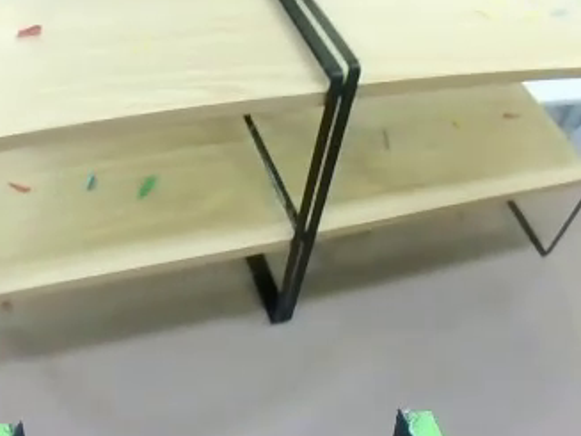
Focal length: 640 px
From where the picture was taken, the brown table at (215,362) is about 27.4 inches away.
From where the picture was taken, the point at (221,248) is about 23.6 inches away.
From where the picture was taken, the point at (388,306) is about 30.7 inches away.
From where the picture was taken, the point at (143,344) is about 27.4 inches away.
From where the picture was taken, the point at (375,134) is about 28.8 inches away.
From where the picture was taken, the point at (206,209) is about 24.6 inches away.
